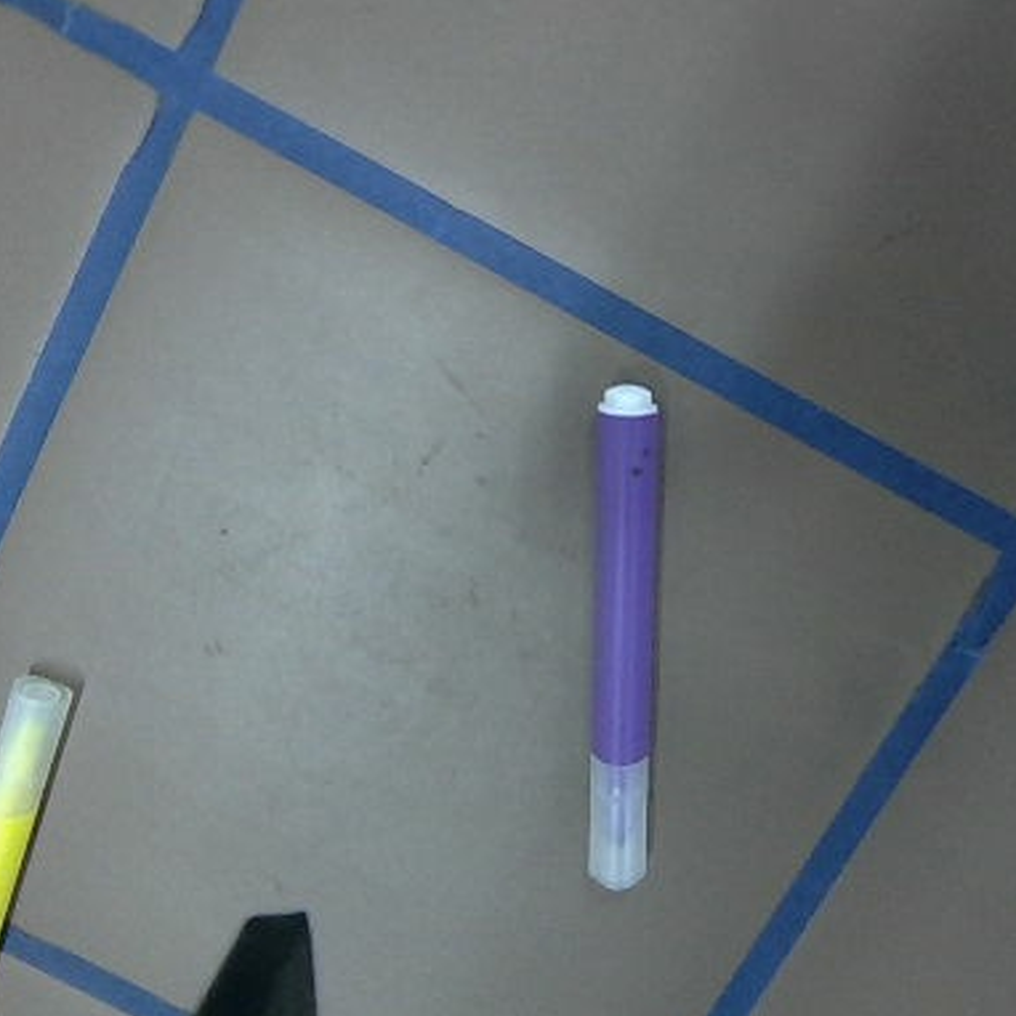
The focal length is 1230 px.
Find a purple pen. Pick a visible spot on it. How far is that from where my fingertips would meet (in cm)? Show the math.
Where the fingertips would meet: at (682, 934), depth ≈ 16.0 cm
Purple pen: at (629, 421), depth ≈ 30.3 cm
Ahead = object depth - fingertip depth = 30.3 - 16.0 = 14.3 cm
Right of the fingertips ≈ -0.2 cm
Down from the fingertips ≈ -7.5 cm
Total distance = sqrt(ahead^2 + right^2 + down^2) = sqrt(14.3^2 + (-0.2)^2 + (-7.5)^2) = 16.1 cm
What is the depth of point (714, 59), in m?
0.299
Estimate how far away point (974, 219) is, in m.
0.304
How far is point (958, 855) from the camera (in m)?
0.339
